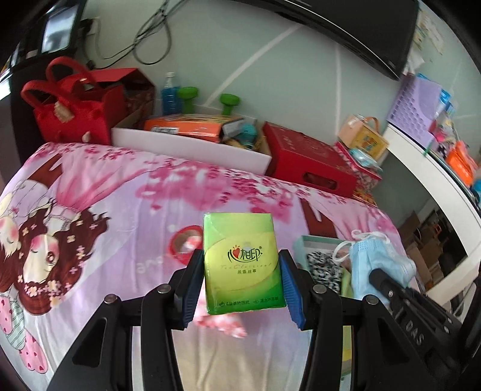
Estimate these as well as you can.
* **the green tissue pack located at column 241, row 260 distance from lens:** 10cm
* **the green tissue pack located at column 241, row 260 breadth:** 4cm
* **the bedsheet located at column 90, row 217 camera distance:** 21cm
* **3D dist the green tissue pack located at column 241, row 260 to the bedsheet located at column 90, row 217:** 25cm
